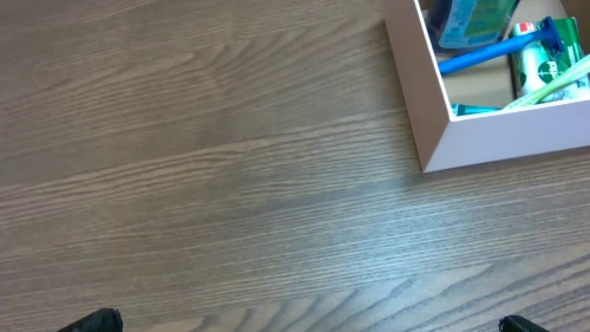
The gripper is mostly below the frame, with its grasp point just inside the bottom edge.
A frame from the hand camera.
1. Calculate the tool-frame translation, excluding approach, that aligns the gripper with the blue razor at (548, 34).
Right: 8.4 in; up: 2.0 in.
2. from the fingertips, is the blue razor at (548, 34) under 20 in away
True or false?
True.
